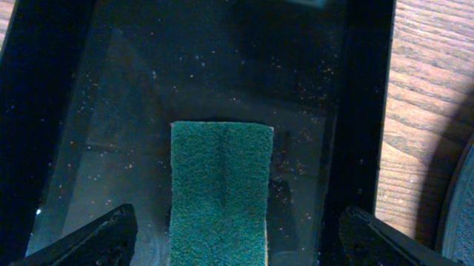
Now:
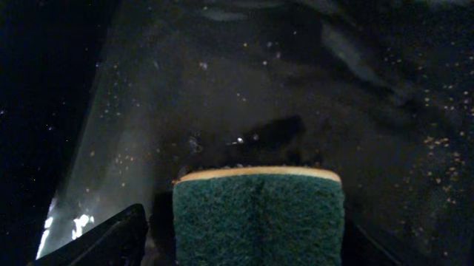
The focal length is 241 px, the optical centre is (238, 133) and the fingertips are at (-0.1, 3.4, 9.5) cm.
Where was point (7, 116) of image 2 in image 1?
[17, 111]
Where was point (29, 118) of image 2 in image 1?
[30, 113]
